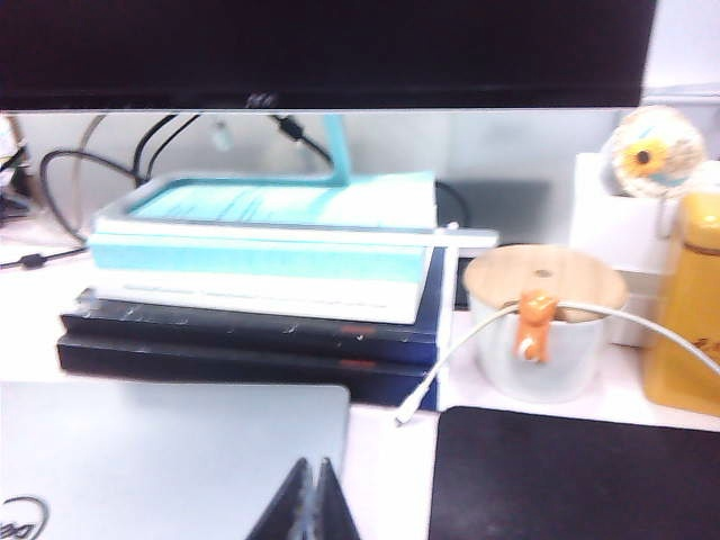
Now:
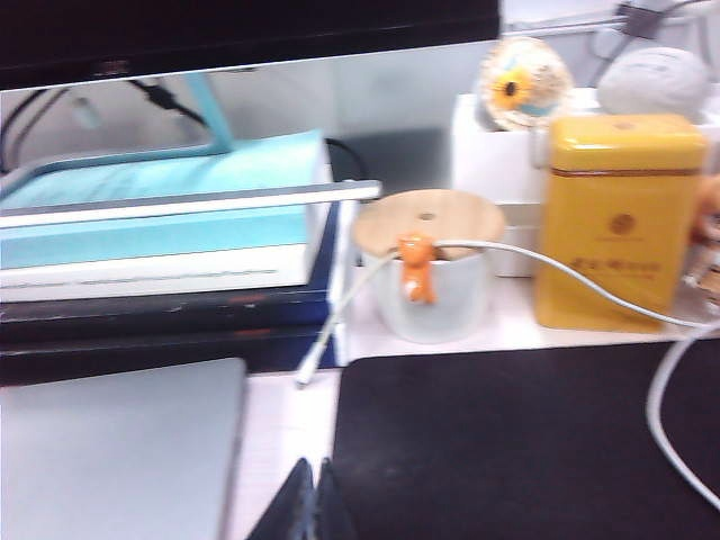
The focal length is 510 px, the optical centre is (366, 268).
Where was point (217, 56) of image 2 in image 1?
[360, 101]
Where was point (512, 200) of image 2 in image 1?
[630, 267]
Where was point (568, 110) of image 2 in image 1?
[700, 184]
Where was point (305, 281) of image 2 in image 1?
[412, 321]
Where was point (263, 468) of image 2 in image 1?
[363, 502]
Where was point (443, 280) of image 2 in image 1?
[558, 341]
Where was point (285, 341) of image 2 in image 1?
[388, 377]
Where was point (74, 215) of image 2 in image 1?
[211, 231]
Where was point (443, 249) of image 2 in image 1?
[563, 310]
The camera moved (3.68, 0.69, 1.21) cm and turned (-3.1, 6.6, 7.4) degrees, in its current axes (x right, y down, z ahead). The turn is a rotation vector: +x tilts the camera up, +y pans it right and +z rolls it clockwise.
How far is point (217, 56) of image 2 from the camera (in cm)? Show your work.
In image 1: (360, 101)
Lens distortion: small
Corrected for the turn = (360, 101) rotated by (3.1, -6.6, -7.4) degrees = (276, 74)
Shift in x = 276 - 217 = 59 px
Pixels from centre = 276 - 366 = -90 px
Depth = (focal length * move right - pixels from centre * move ahead) / shift = (510 * 3.68 - (-90) * 1.21) / 59 = (1876.8 - (-108.9)) / 59 = 1985.7 / 59 = 33.7 cm
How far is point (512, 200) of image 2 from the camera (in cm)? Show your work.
In image 1: (630, 267)
Lens distortion: small
Corrected for the turn = (630, 267) rotated by (3.1, -6.6, -7.4) degrees = (556, 211)
Shift in x = 556 - 512 = 44 px
Pixels from centre = 556 - 366 = 190 px
Depth = (focal length * move right - pixels from centre * move ahead) / shift = (510 * 3.68 - 190 * 1.21) / 44 = (1876.8 - 229.9) / 44 = 1646.9 / 44 = 37.4 cm
